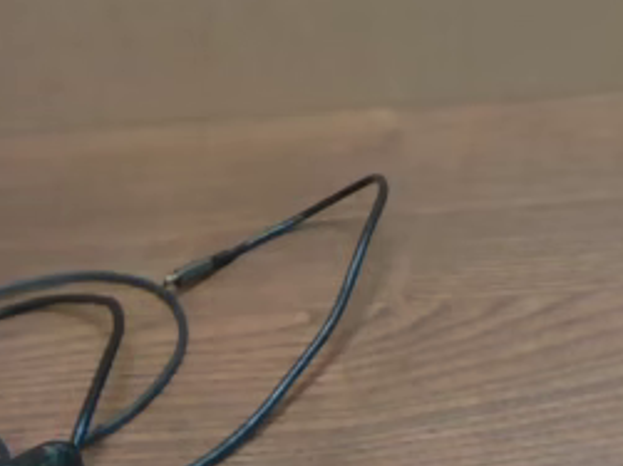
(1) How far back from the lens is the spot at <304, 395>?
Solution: Approximately 0.363m
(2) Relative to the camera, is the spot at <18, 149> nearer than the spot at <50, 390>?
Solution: Nope
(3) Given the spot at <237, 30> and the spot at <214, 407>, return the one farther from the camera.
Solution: The spot at <237, 30>
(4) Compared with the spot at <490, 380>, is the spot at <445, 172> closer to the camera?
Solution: Nope
